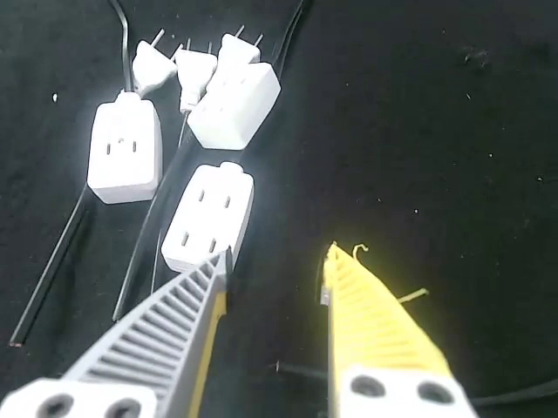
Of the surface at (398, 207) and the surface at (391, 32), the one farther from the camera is the surface at (391, 32).
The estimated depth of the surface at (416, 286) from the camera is 18.1 cm.
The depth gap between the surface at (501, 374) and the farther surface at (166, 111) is 5.8 cm.
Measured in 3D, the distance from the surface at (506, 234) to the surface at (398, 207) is 5.3 cm.
